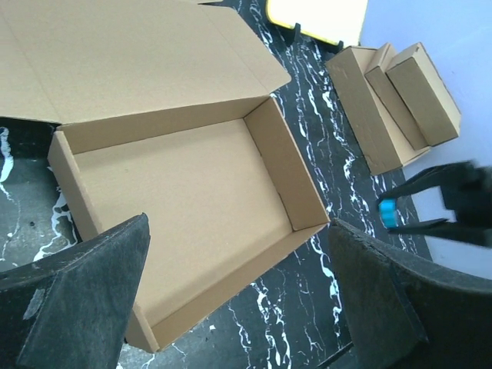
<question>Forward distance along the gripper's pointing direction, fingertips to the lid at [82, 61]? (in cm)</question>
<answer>17.4 cm</answer>
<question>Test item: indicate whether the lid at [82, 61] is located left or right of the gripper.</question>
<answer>left</answer>
